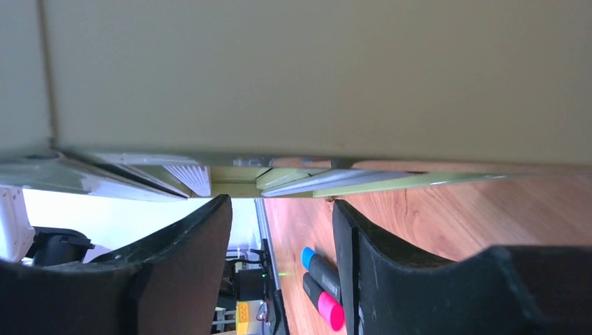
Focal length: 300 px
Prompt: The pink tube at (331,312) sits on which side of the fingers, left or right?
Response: Going by the photo, right.

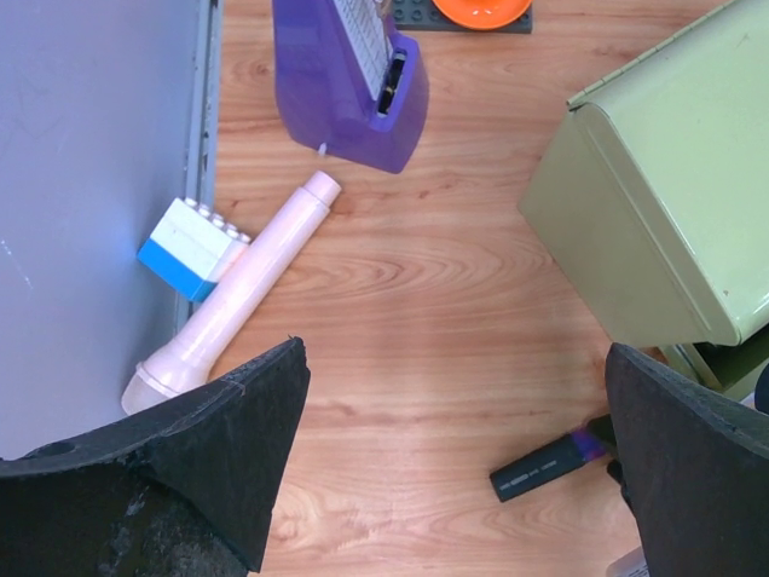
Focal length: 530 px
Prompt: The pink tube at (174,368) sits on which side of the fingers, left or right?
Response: Going by the photo, left.

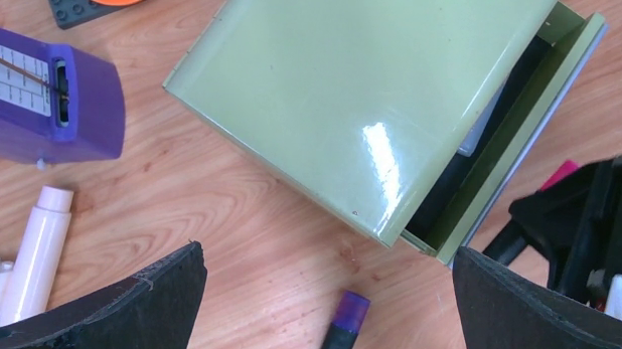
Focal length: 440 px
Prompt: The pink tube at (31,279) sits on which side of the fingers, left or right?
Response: Going by the photo, left.

